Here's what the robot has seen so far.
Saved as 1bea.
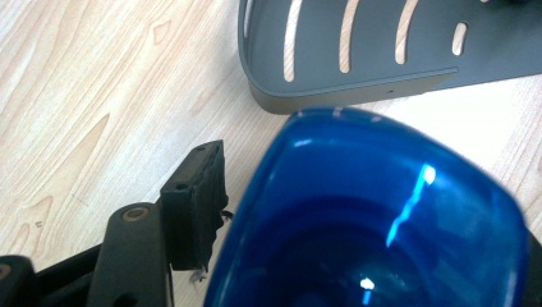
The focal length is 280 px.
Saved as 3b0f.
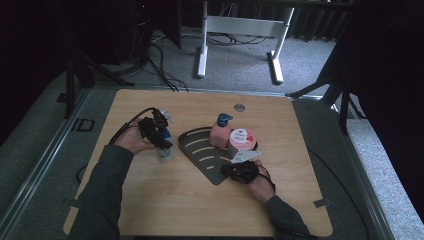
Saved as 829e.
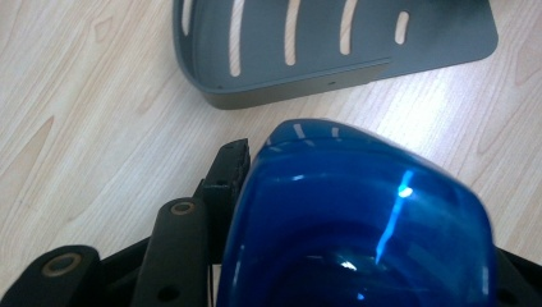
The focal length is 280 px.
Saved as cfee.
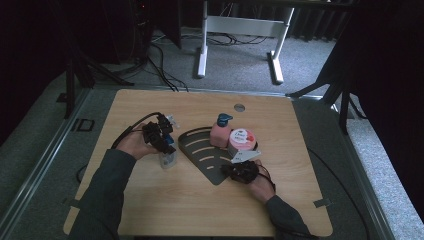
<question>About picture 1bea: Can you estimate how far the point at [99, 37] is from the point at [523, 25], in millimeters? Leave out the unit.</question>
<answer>312</answer>
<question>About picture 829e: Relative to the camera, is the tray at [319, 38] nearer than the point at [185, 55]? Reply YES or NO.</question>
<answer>NO</answer>
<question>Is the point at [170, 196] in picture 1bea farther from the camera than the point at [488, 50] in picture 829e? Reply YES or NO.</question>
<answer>NO</answer>
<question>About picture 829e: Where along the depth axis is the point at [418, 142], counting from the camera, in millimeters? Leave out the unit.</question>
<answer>198</answer>
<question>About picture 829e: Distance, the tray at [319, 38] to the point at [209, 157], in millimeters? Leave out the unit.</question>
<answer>118</answer>
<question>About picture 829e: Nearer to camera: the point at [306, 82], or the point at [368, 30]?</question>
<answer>point at [306, 82]</answer>
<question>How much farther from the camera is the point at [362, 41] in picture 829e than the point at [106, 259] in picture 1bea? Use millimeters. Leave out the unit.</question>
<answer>146</answer>
